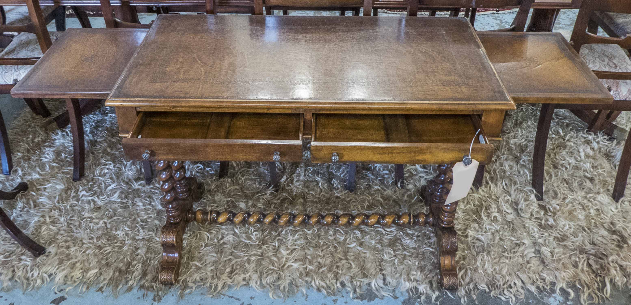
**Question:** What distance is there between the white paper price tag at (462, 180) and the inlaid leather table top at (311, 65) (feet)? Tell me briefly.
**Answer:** Best guess: 1.6 feet.

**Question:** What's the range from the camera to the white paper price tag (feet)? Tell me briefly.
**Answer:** That's 4.5 feet.

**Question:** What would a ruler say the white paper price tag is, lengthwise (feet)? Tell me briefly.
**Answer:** 0.4 feet.

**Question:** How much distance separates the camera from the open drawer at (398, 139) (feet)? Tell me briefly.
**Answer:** The depth is 4.6 feet.

